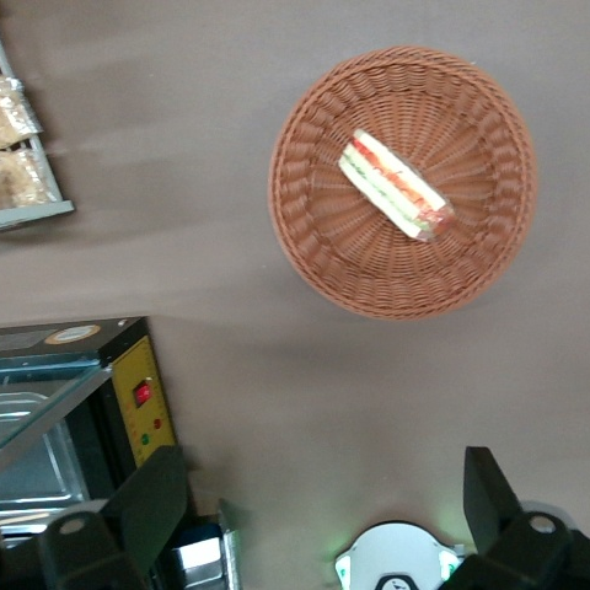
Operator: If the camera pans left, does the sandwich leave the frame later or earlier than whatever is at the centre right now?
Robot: earlier
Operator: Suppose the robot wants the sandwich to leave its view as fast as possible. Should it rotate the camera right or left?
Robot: left
